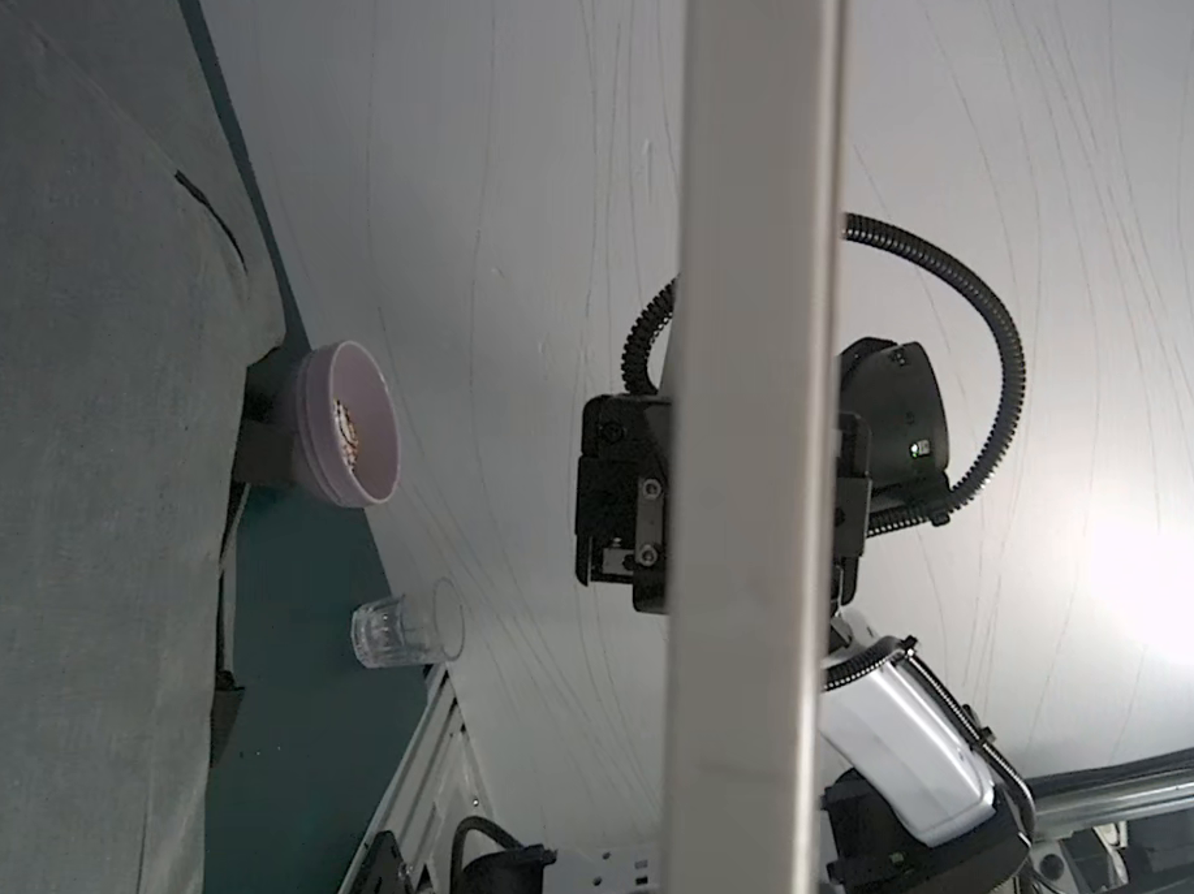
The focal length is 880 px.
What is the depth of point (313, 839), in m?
0.58
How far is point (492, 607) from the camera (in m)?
0.85
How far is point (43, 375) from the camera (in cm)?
34.3
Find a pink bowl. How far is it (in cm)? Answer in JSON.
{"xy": [340, 388], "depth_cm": 64.6}
